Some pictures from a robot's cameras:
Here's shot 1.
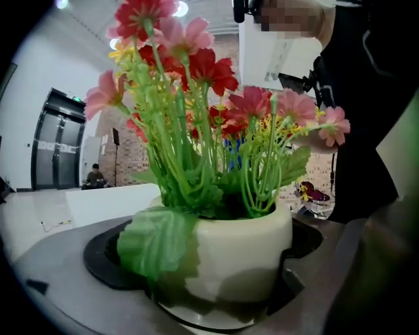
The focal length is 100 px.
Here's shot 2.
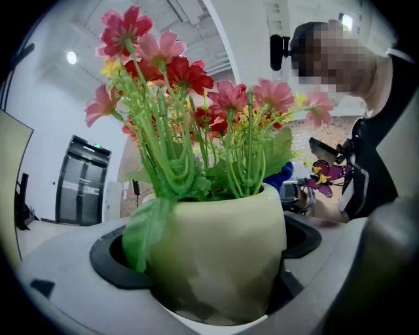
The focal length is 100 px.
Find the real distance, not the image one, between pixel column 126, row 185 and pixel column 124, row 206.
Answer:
The distance is about 0.73 m.
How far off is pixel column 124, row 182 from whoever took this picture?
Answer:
Roughly 3.04 m from the viewpoint.
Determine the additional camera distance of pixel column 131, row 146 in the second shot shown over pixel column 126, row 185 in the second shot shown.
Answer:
Just about 0.70 m.
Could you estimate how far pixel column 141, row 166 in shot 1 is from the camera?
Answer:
Depth: 1.87 m.
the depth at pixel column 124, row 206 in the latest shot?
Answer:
Its depth is about 2.66 m.
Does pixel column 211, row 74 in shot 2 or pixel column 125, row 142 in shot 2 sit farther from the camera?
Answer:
Pixel column 125, row 142 in shot 2 is further.
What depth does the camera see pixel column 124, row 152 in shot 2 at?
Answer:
It's 3.79 m away.
